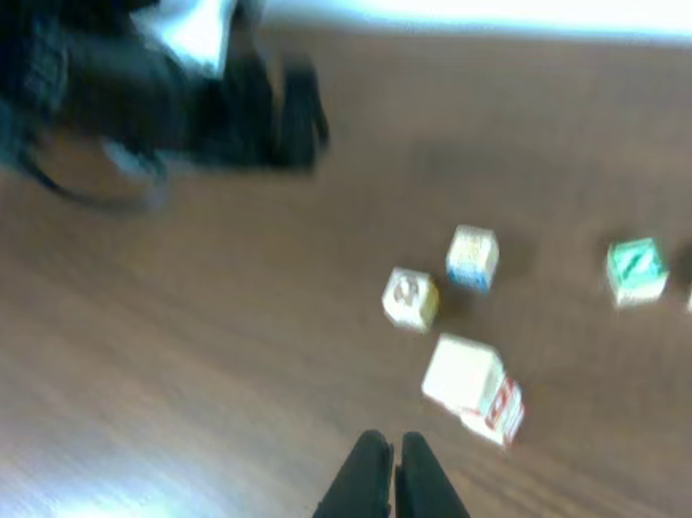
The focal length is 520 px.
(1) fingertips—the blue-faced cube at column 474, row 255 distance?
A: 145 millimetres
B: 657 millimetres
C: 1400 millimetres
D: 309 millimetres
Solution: D
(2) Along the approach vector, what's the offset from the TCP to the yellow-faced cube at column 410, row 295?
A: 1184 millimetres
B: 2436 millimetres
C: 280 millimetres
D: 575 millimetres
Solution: C
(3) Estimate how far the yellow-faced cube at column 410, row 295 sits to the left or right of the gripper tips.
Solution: right by 14 millimetres
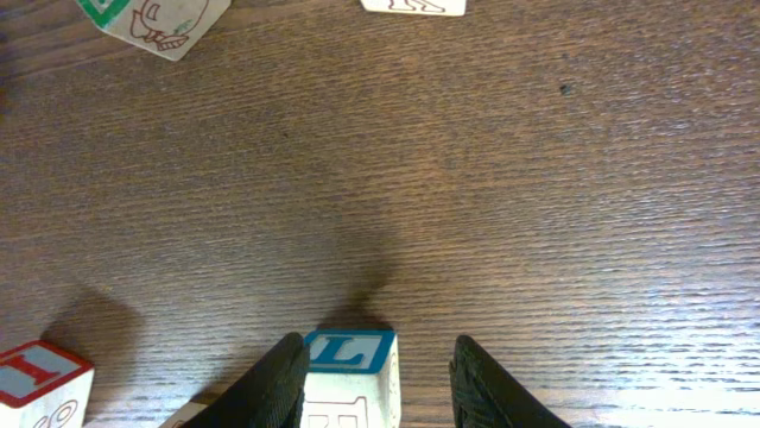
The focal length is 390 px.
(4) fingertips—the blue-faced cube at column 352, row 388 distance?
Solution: 16 millimetres
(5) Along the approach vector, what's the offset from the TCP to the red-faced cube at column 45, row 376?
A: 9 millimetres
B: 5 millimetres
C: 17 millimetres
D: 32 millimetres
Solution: D
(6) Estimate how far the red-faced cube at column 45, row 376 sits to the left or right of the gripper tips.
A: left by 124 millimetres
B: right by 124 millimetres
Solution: A
